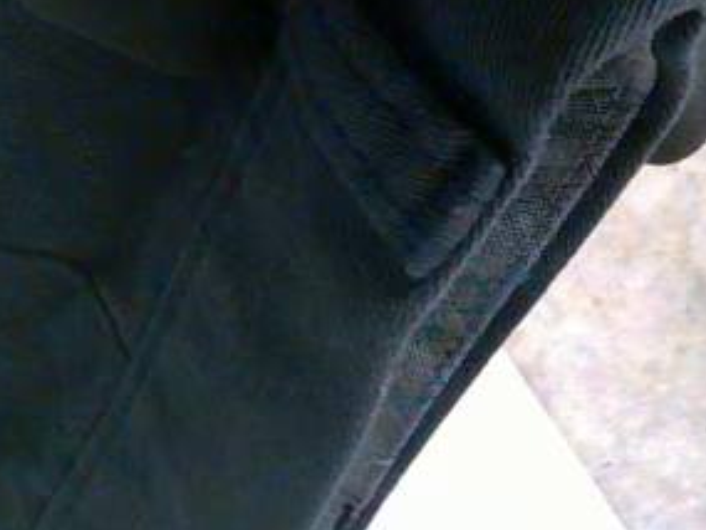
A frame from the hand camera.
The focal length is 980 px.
<question>depth of point (566, 422)
Answer in millimetres. No need to be exact. Digits only.</question>
<answer>768</answer>
<question>What's the distance to point (511, 526) from the camera position? Answer in millimetres. No need to be exact. Digits only.</question>
<answer>645</answer>
<question>Let me know the depth of point (496, 395). Answer in millimetres. No need to be exact. Digits only.</question>
<answer>731</answer>
